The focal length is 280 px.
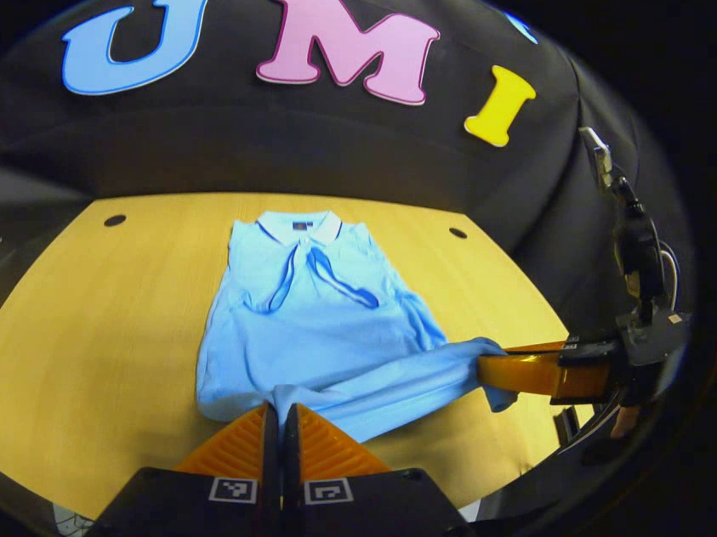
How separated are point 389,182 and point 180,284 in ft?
1.837

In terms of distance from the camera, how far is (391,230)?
587 millimetres

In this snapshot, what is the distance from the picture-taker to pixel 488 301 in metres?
0.477

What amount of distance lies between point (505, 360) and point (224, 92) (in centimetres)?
60.3

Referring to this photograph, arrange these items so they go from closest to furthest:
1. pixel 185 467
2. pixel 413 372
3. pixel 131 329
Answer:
pixel 185 467 → pixel 413 372 → pixel 131 329

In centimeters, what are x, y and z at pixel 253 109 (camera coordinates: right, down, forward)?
(-17.6, -36.2, 42.0)

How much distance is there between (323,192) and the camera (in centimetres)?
64.4

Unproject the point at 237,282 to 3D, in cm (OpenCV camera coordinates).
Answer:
(-16.3, 2.1, 34.3)

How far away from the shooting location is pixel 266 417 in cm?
10.4

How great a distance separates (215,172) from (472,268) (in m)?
0.606

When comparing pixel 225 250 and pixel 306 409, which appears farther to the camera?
pixel 225 250

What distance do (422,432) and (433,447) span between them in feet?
0.085

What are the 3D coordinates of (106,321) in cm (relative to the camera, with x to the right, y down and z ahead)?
(-31.0, 7.3, 22.6)

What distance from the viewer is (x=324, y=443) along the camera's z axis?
0.291 ft

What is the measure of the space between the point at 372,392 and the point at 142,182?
659 millimetres

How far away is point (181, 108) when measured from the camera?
1.168 ft

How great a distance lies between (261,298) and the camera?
1.084 ft

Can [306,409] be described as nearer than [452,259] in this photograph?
Yes

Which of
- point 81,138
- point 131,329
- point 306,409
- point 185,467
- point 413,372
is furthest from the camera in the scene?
point 81,138

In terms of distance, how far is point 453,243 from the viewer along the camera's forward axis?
62.5 cm

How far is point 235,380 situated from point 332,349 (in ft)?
0.374

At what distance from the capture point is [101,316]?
0.228 meters
